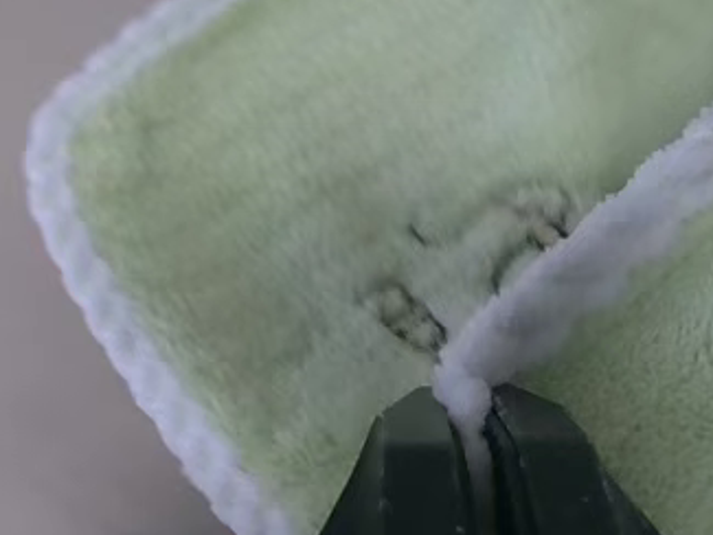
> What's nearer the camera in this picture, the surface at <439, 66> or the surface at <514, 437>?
the surface at <514, 437>
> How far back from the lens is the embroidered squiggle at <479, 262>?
around 118 mm
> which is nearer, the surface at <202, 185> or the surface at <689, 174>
the surface at <689, 174>
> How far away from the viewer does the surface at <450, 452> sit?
around 74 mm
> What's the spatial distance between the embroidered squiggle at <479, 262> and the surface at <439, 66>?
around 35 mm
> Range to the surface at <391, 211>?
around 123 mm
